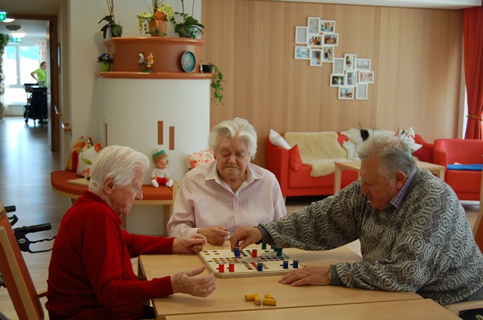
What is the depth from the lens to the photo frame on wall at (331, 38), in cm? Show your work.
Edge pixels: (323, 39), (338, 39)
Real size across the line of sight ≈ 20.2 cm
Size in the image = 338 - 323 = 15 px
Focal length ≈ 620 px
Depth = focal length · real size / size in the image = 620 · 20.2 / 15 = 834.9 cm
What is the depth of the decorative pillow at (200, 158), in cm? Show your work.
Edge pixels: (188, 162), (212, 153)
Real size across the line of sight ≈ 23.9 cm
Size in the image = √((212 - 188)² + (162 - 153)²) = 26 px
Depth = focal length · real size / size in the image = 620 · 23.9 / 26 = 569.9 cm
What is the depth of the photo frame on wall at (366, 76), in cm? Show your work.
Edge pixels: (358, 77), (374, 77)
Real size across the line of sight ≈ 22.4 cm
Size in the image = 374 - 358 = 16 px
Depth = focal length · real size / size in the image = 620 · 22.4 / 16 = 868.0 cm
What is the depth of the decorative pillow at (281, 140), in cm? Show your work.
Edge pixels: (269, 132), (291, 148)
Real size across the line of sight ≈ 35.2 cm
Size in the image = √((291 - 269)² + (148 - 132)²) = 27 px
Depth = focal length · real size / size in the image = 620 · 35.2 / 27 = 808.3 cm
